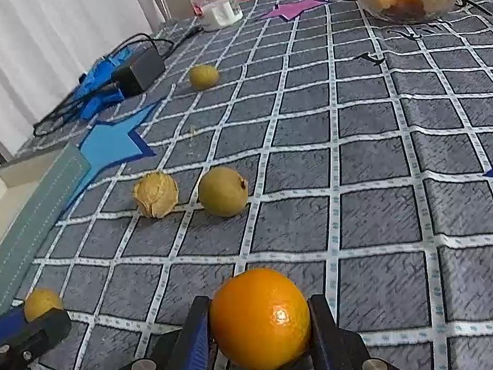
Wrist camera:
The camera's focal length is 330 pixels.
Kindly provide the distance between the cloth seen at <460, 268> and the bowl seen at <395, 1>. (Unit: m) 0.294 meters
Please work out how wide the orange seen at <258, 311> is. (Unit: m) 0.033 meters
how far away is the orange seen at <258, 311> from the camera in this shot
(Unit: m) 0.101 meters
Distance of the cloth seen at <460, 268> from the lens? (Unit: m) 0.116 meters
Checking: how far is the bowl from my camera right now? (Unit: m) 0.268 meters
